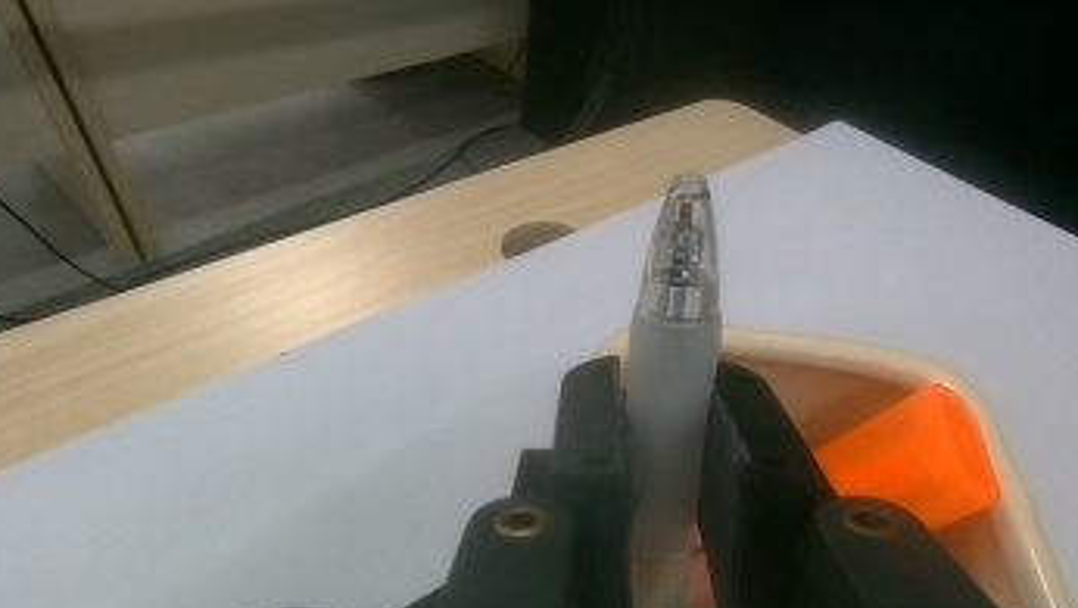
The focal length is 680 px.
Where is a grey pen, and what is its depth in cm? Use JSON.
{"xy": [677, 316], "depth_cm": 8.8}
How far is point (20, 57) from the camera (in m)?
1.003
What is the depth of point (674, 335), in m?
0.089
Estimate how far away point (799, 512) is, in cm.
7.7
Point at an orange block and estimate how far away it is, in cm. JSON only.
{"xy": [911, 459], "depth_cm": 12.1}
